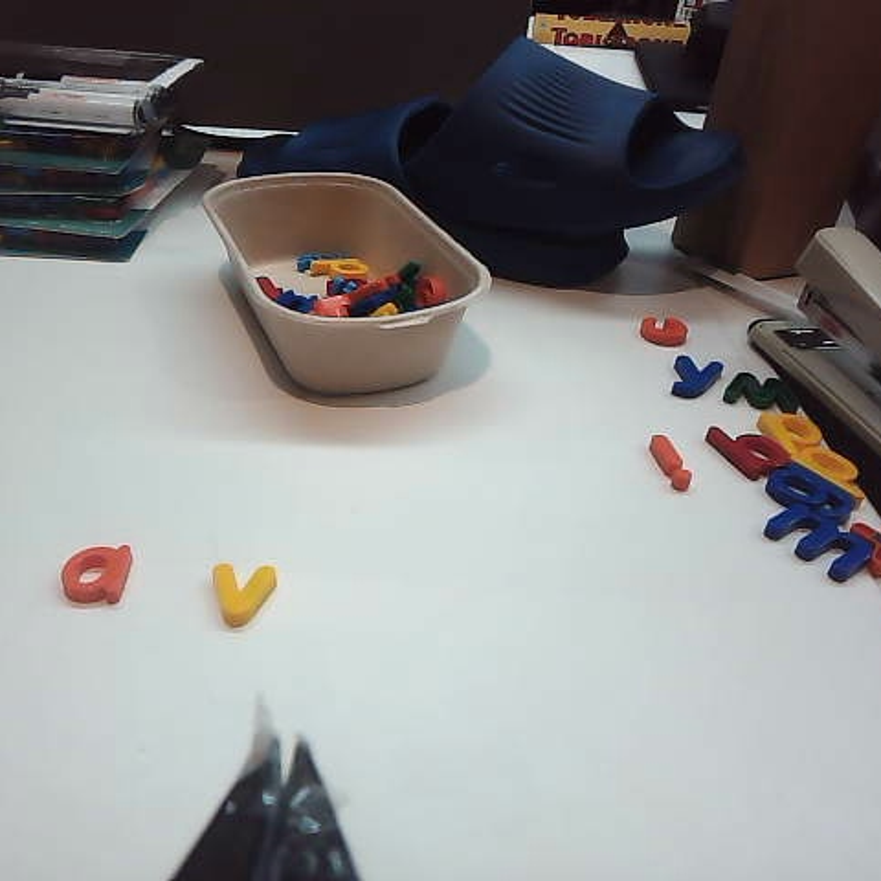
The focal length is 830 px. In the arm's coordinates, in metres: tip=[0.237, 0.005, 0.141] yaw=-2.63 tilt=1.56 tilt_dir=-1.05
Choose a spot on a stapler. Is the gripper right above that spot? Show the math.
Stapler: at (861, 358)
Going straight down, the gripper lands: below the image
Offset right in the image ≈ 0.246 m
Offset up in the image ≈ 0.309 m
Image right, in the arm's axes = (cos(yaw), sin(yaw)) = (cos(-2.63), sin(-2.63)) = (-0.872, -0.490)
Image up, in the arm's axes = (-sin(yaw), cos(yaw)) = (0.490, -0.872)
Move = offset right × image right + offset up × image up = 0.246 × (-0.872, -0.490) + 0.309 × (0.490, -0.872) = (-0.063, -0.390) m
Goal = tip + move = (0.237, 0.005) + (-0.063, -0.390) = (0.174, -0.385) m
Distance to move = √((-0.063)² + (-0.390)²) = 0.395 m
Lined up (within 0.02 m)? 0.395 ≥ 0.02, so no
